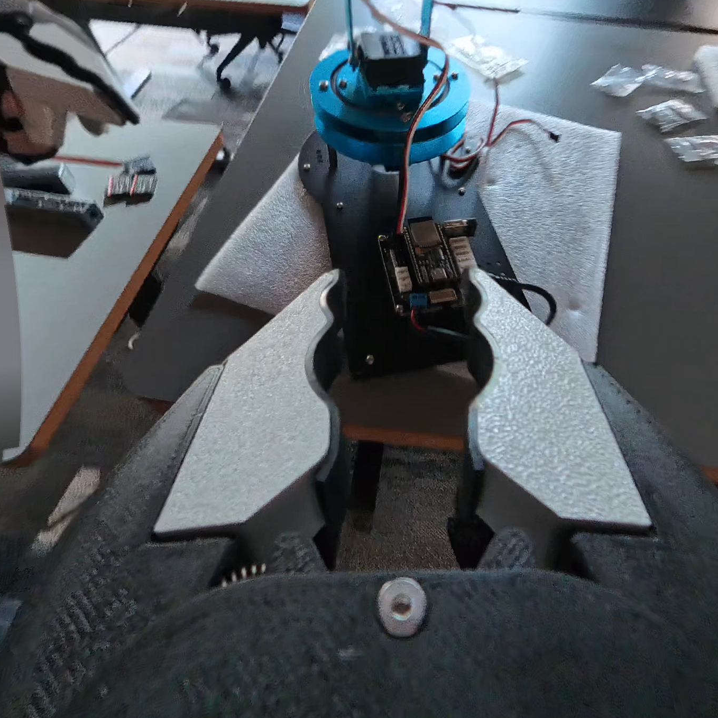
> how far away is pixel (498, 57) from the camera in this shot
Report lengths in inches.
17.5
> Which lies at the greater depth: pixel (584, 10) or pixel (294, 158)?
pixel (584, 10)
> Which lies at the greater depth: pixel (580, 252) or pixel (124, 642)?
pixel (580, 252)
> depth of pixel (318, 166)
Report lengths in inches.
14.1
> Where along the depth axis is pixel (626, 133), counting from the camera? Report lengths in inches.
14.9
> Checking: how far is pixel (580, 252) from pixel (584, 10)? Report lengths in inches.
18.1
